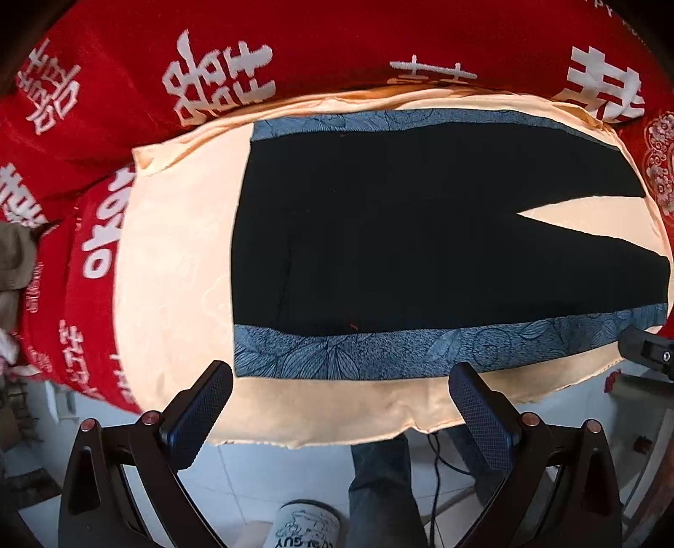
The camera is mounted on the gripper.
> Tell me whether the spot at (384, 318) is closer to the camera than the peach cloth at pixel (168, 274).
yes
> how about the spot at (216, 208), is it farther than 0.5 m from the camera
no
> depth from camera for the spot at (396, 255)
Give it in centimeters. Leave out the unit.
26.6
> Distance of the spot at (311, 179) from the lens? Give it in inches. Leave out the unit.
11.7
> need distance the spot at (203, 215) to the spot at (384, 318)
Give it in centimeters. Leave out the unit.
27.0
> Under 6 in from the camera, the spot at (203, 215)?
no
